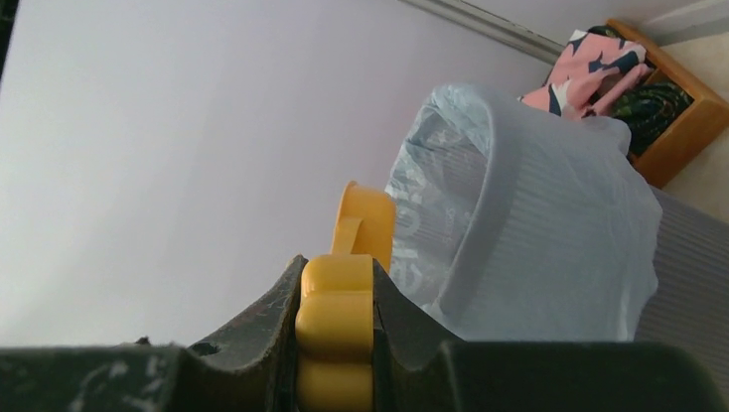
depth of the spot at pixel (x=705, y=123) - 17.7 inches
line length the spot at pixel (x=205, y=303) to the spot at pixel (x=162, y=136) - 12.7 inches
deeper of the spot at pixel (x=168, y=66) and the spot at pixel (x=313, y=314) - the spot at pixel (x=168, y=66)
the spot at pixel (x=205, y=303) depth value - 32.1 inches
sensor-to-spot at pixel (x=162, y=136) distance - 29.5 inches
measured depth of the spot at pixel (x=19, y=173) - 28.8 inches
